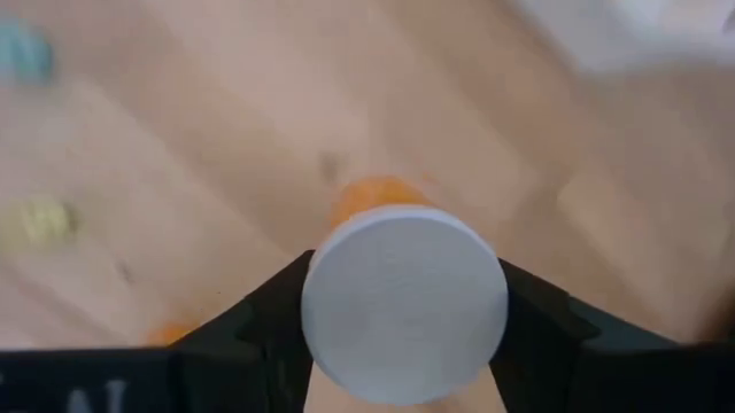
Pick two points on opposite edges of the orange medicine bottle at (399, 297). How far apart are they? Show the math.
Physical span ≈ 4.5 cm
Opposite edges: (311, 258), (500, 342)
Span in the image = √((500 - 311)² + (342 - 258)²) = 207 px
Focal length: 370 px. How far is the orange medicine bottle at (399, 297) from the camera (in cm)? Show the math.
Depth = focal length · physical span / span in the image = 370 · 4.5 / 207 = 8.0 cm
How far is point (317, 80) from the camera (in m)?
0.21
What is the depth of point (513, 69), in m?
0.23
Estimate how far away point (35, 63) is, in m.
0.18
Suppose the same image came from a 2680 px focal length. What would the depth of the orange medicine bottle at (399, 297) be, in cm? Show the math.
Depth = focal length · physical span / span in the image = 2680 · 4.5 / 207 = 58.3 cm
